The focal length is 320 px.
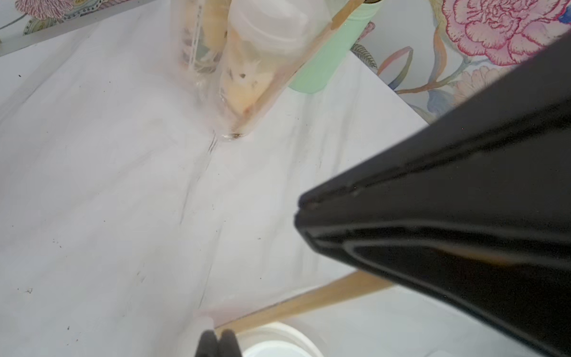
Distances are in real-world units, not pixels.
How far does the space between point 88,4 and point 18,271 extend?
395mm

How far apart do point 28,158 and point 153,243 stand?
0.571ft

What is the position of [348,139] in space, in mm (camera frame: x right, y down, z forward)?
(91, -58, 530)

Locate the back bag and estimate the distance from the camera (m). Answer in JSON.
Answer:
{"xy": [261, 14], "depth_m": 0.280}

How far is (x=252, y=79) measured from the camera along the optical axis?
0.343 m

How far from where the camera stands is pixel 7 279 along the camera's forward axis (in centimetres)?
26.8

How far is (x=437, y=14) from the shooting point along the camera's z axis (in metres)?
0.589

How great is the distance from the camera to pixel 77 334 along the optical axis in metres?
0.278

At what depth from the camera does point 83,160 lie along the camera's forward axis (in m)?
0.345

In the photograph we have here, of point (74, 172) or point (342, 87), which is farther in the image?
point (342, 87)

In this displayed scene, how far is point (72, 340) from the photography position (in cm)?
27.4

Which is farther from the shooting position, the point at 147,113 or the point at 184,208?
the point at 147,113

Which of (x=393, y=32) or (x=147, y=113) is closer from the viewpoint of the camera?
(x=147, y=113)

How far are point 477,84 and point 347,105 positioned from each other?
22.3 cm

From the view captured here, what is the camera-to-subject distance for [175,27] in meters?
0.372

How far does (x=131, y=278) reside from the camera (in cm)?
31.8

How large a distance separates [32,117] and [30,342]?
0.241m

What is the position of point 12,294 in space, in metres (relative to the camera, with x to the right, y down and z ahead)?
(-0.263, 0.106, 0.266)
